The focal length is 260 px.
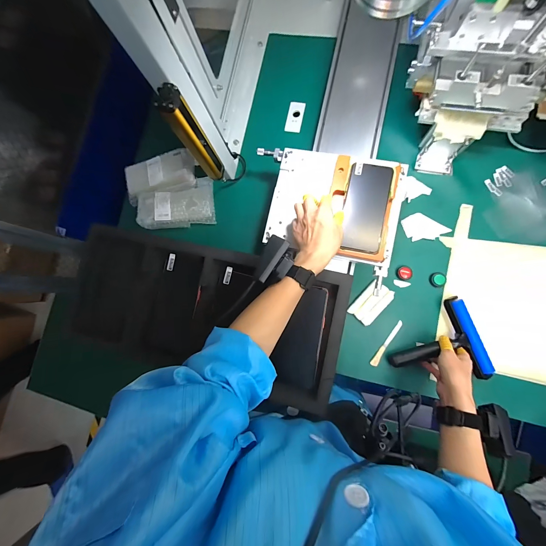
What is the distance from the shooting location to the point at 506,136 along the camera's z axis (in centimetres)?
53.5

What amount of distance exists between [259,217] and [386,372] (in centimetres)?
44.6

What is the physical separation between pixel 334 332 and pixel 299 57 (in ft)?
2.184

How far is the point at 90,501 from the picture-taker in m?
0.174

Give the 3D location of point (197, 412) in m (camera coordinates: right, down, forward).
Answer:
(-0.061, 0.113, 0.208)

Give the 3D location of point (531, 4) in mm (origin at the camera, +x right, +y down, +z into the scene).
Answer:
(323, -336, 320)

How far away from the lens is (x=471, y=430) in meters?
0.381

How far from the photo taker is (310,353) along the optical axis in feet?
1.526

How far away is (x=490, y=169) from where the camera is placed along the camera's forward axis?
558mm

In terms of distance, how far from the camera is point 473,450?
0.369 meters

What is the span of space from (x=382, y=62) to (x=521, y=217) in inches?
17.03

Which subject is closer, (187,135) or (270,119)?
(187,135)

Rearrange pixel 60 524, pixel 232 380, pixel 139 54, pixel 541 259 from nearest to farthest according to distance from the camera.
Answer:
pixel 60 524 → pixel 232 380 → pixel 139 54 → pixel 541 259

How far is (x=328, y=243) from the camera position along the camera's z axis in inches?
15.18

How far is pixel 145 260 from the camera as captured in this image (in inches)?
18.00

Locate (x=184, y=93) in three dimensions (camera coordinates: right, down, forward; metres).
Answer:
(-0.132, -0.269, 0.384)

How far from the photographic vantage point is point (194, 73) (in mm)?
431

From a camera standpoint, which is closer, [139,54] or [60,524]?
[60,524]

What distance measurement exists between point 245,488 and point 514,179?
0.736 metres

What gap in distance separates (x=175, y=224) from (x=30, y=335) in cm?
133.5

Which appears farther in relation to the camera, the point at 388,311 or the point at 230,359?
the point at 388,311

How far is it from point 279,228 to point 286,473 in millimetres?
384

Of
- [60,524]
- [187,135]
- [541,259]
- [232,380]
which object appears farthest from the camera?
[541,259]
